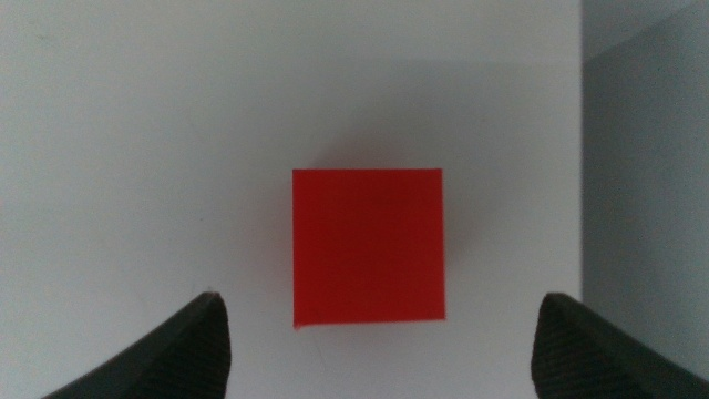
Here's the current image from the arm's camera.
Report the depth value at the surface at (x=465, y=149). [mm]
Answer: 208 mm
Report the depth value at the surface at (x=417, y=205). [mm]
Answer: 154 mm
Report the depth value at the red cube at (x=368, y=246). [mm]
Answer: 152 mm
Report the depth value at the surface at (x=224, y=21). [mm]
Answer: 204 mm
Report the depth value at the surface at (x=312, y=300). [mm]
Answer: 152 mm
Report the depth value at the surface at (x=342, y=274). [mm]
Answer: 152 mm
